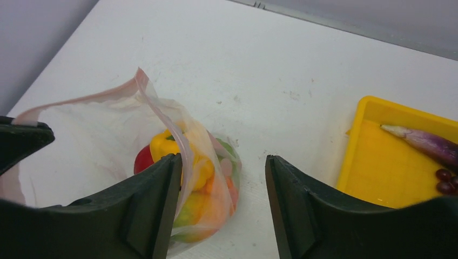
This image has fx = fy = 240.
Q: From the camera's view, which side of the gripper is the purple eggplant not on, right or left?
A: left
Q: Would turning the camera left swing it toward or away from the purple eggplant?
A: away from
